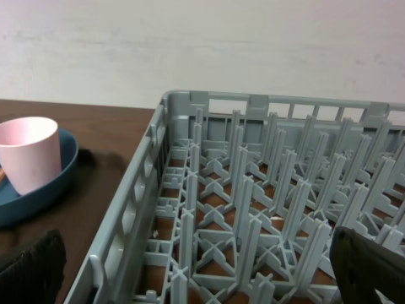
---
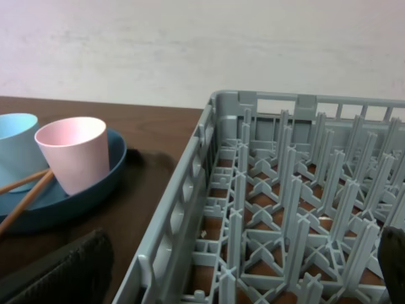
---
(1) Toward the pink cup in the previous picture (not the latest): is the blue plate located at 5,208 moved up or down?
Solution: up
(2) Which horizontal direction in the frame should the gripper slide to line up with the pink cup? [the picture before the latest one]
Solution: left
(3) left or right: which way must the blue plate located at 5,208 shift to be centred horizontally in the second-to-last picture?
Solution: right
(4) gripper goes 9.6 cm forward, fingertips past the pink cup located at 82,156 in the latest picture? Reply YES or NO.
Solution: NO
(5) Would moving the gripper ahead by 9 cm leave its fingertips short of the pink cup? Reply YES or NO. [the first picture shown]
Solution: YES
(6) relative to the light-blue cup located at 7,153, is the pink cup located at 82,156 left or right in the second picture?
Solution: right
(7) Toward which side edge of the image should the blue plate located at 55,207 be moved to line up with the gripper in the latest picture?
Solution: right
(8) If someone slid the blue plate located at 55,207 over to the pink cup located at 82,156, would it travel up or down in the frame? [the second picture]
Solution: up
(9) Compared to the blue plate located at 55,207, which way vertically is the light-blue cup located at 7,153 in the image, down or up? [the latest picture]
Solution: up
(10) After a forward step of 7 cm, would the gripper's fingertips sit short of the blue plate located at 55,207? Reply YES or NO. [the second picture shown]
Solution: YES
